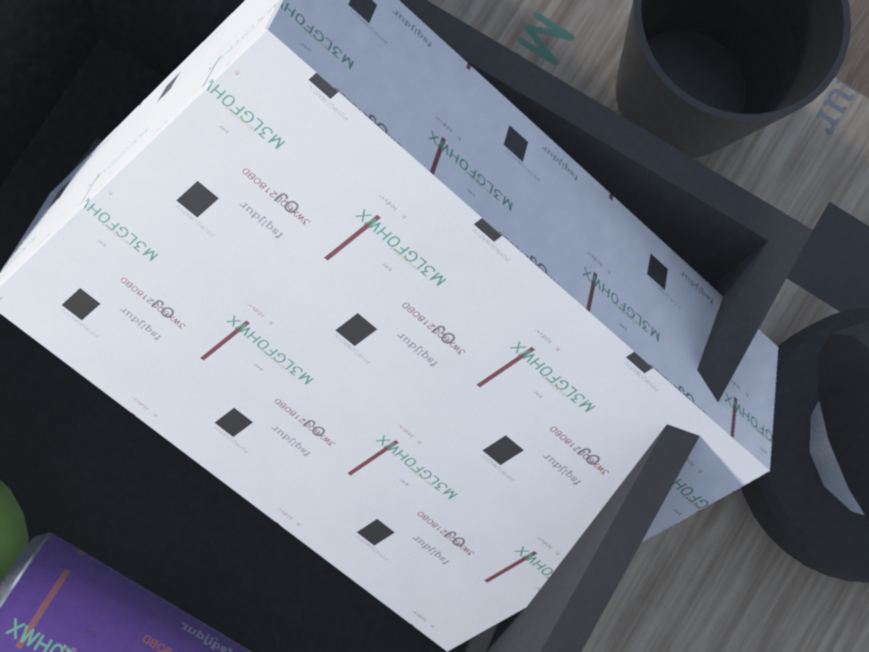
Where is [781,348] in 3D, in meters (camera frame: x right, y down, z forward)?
(0.153, 0.010, 0.759)

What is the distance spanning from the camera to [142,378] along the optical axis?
585 millimetres

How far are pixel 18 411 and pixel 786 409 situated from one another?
1.093 feet

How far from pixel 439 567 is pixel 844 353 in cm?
16.8

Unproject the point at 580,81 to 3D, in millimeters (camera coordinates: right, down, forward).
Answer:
(68, -114, 804)

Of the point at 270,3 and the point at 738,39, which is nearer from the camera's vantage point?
the point at 270,3

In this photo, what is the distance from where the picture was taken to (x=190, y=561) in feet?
2.432

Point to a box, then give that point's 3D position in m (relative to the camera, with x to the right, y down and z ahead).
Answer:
[384,309], at (-0.016, -0.005, 0.544)

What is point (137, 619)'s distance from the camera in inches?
24.55

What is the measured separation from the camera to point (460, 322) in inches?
21.32

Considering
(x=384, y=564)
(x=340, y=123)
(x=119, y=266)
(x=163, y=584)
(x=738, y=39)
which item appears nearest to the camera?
(x=340, y=123)

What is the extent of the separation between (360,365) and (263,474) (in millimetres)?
68

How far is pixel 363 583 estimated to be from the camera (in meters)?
0.631

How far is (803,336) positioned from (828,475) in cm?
6.4

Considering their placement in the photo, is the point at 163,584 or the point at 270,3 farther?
the point at 163,584

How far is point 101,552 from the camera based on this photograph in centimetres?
73.8

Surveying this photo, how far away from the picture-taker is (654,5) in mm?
769

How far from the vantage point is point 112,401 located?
75.0cm
